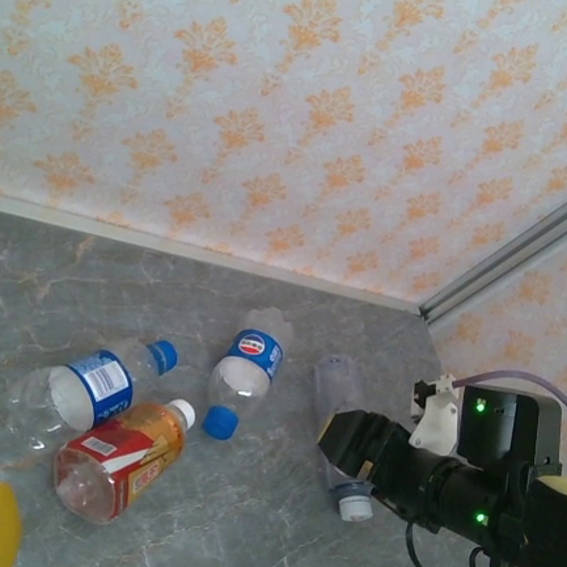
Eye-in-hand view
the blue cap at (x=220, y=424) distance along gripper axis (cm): 31.8
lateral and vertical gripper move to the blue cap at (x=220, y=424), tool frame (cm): 4.5 left, then 22.9 down
